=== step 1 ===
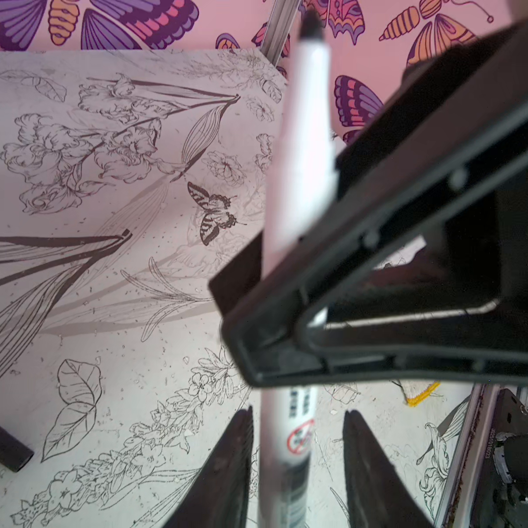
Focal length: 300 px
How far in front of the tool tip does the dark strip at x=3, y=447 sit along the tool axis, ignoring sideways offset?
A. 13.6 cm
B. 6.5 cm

B. 6.5 cm

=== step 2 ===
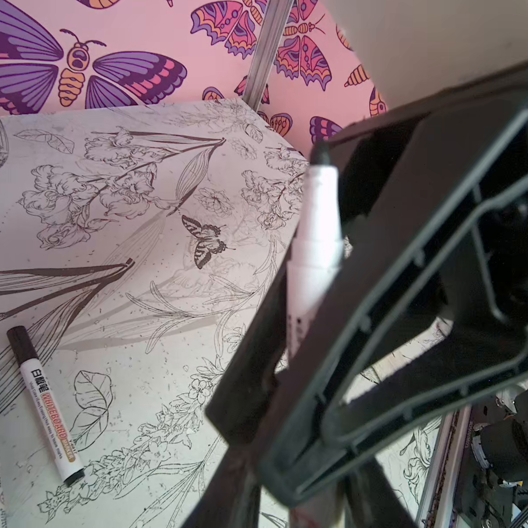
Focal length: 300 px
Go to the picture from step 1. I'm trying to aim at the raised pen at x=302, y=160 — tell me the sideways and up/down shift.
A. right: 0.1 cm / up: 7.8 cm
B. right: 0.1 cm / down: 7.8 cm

A. right: 0.1 cm / up: 7.8 cm

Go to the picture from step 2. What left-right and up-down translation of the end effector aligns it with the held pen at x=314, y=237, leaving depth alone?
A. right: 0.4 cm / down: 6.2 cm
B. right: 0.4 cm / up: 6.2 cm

B. right: 0.4 cm / up: 6.2 cm

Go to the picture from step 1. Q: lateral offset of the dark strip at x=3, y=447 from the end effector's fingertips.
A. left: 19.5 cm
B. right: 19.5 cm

A. left: 19.5 cm

